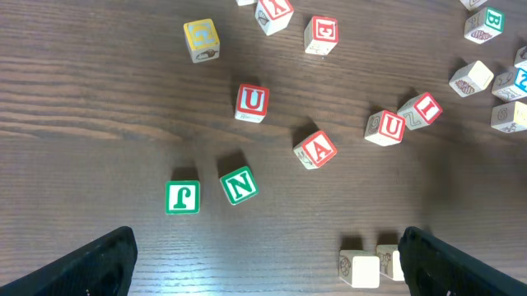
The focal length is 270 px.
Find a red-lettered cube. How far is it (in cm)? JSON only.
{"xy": [315, 150], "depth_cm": 27.7}
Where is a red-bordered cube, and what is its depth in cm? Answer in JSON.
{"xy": [253, 94], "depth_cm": 27.2}
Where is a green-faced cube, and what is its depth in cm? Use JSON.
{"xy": [239, 183], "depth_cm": 25.7}
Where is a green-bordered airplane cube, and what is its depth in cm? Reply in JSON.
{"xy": [486, 23], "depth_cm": 35.2}
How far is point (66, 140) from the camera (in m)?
0.260
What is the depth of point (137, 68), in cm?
28.3
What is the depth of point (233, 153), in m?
0.291
